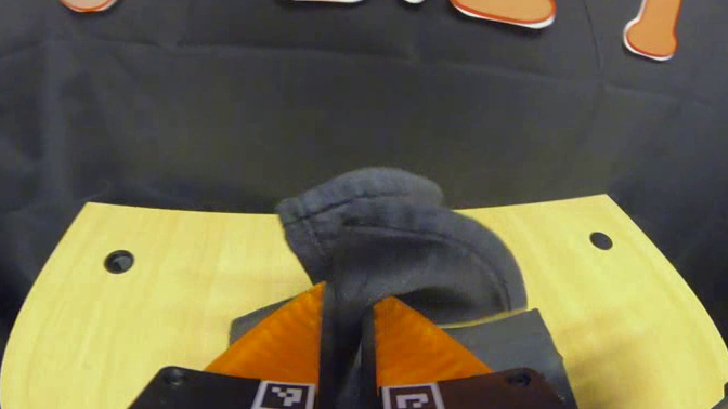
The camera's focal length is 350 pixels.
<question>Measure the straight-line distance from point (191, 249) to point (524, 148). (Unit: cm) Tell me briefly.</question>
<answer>Around 59.1 cm.</answer>
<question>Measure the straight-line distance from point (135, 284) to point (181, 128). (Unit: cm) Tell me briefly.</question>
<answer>Around 28.7 cm.</answer>
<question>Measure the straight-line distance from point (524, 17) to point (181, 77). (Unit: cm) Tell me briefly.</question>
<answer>Around 48.5 cm.</answer>
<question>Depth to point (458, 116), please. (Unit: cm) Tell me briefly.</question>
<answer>48.6 cm or so.</answer>
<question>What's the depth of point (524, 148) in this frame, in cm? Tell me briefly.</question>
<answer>I'd estimate 54.8 cm.</answer>
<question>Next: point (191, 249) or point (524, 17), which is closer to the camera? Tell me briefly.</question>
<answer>point (524, 17)</answer>
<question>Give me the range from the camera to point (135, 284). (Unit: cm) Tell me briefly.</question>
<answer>Roughly 43.8 cm.</answer>
